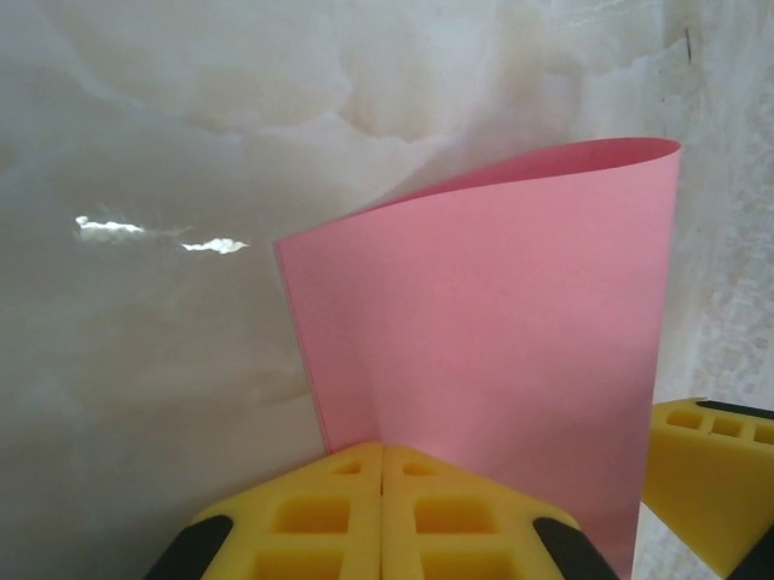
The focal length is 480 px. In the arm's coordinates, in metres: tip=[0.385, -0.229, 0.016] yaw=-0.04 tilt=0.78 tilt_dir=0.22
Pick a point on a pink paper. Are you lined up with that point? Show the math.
Pink paper: at (477, 313)
Where the gripper would land if lowered straight down: (375, 462)
Error right in the image ≈ 0.020 m
Error up in the image ≈ 0.029 m
Image right, in the arm's axes = (cos(yaw), sin(yaw)) = (cos(-0.04), sin(-0.04)) = (0.999, -0.040)
Image up, in the arm's axes = (-sin(yaw), cos(yaw)) = (0.040, 0.999)
Move = error right × image right + error up × image up = 0.020 × (0.999, -0.040) + 0.029 × (0.040, 0.999) = (0.021, 0.028) m
Goal = tip + move = (0.385, -0.229) + (0.021, 0.028) = (0.406, -0.201) m
Length of the move = √(0.021² + 0.028²) = 0.035 m
Lined up (within 0.02 m)? 0.035 ≥ 0.02, so no
